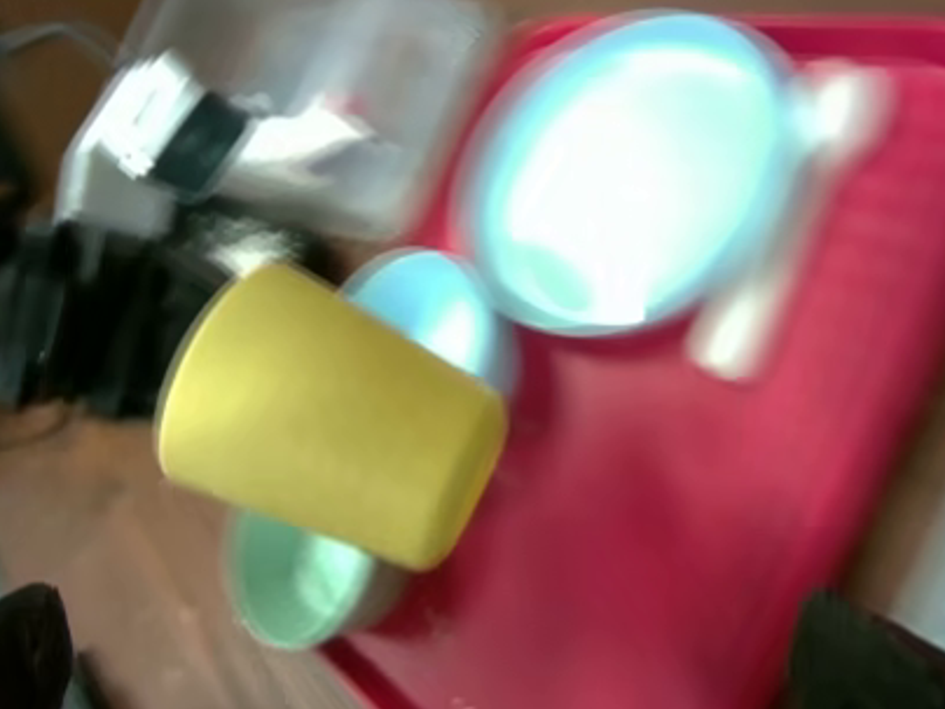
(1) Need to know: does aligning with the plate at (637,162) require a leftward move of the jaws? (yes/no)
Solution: No
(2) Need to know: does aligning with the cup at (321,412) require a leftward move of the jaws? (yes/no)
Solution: Yes
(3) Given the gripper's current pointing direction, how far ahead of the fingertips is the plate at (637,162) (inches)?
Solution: Close to 13.5 in.
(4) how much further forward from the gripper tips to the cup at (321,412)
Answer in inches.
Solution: I'd say 4.4 in.
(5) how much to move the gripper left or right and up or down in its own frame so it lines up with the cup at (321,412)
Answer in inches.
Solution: You'd move 1.2 in left and 1.3 in down.
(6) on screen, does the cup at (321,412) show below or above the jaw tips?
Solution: The cup at (321,412) appears above the jaw tips in the camera image.
